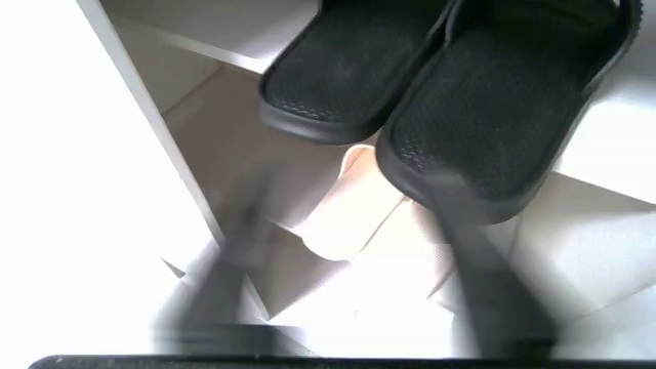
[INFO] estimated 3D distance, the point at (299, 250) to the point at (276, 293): 0.090 m
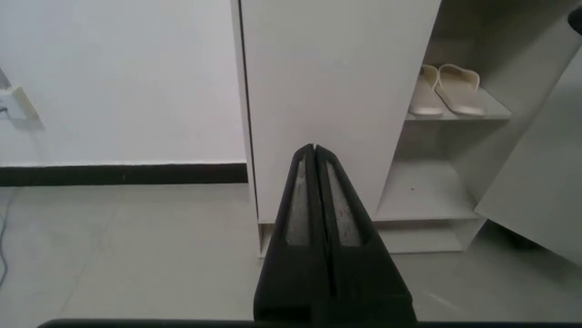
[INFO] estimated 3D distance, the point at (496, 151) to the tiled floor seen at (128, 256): 0.893 m
